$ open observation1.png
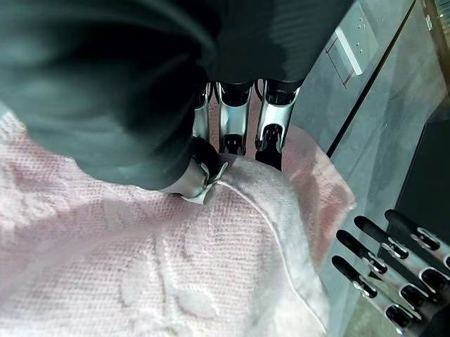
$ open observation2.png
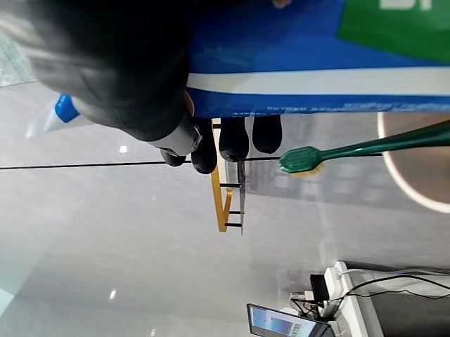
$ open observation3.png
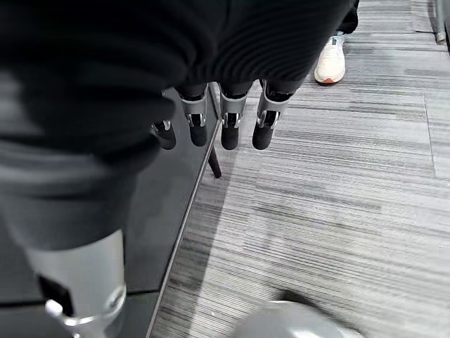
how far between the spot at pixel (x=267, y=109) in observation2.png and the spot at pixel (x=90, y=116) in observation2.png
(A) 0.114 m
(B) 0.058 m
(B) 0.058 m
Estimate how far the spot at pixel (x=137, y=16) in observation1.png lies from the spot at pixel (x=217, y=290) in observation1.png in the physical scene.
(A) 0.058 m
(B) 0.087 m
(B) 0.087 m
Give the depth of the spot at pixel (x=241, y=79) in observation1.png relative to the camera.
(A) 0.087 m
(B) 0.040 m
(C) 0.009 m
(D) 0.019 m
(A) 0.087 m
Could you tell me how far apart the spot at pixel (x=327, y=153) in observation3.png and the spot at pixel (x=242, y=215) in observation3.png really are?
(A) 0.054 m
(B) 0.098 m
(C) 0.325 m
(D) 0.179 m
(C) 0.325 m
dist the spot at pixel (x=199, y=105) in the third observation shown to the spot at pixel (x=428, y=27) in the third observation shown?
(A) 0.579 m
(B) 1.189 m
(B) 1.189 m
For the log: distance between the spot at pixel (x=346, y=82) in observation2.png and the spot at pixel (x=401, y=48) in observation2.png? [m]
0.018 m
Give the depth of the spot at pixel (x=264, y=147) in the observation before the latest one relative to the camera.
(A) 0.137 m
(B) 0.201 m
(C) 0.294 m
(A) 0.137 m
